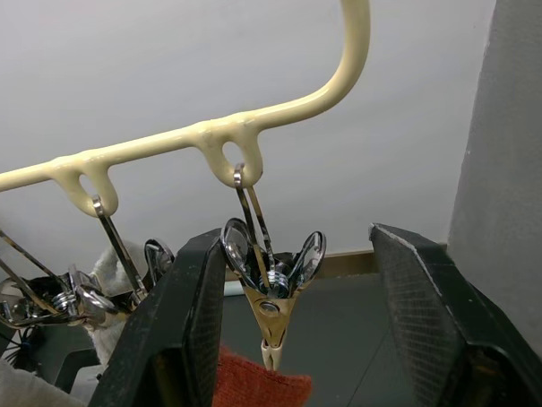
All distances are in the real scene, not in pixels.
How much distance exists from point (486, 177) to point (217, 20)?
663 millimetres

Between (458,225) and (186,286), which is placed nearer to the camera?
(186,286)

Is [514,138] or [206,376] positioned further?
[514,138]

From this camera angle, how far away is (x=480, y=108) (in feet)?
2.447

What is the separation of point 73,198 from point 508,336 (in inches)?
5.03

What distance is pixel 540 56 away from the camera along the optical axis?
0.576 meters

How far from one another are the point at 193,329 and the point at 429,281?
47mm

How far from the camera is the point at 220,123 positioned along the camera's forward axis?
103 mm

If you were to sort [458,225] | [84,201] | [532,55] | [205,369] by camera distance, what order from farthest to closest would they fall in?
[458,225]
[532,55]
[84,201]
[205,369]

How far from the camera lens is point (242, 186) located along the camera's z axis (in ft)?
0.383

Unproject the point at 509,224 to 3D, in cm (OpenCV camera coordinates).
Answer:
(50.5, 4.5, 74.2)

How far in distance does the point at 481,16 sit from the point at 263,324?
0.772m

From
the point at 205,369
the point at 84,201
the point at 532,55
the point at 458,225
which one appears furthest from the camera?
the point at 458,225

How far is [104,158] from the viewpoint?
112 millimetres

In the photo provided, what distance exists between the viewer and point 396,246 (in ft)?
0.293

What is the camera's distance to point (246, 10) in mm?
656

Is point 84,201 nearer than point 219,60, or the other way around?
point 84,201

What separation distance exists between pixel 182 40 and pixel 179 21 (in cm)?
3.4

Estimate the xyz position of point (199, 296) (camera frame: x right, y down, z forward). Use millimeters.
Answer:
(-14, 18, 70)

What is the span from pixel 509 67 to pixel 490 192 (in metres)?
0.264

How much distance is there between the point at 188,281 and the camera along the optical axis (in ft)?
0.240

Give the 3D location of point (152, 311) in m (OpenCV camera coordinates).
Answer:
(-0.022, 0.021, 0.067)

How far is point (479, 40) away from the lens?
2.248 ft
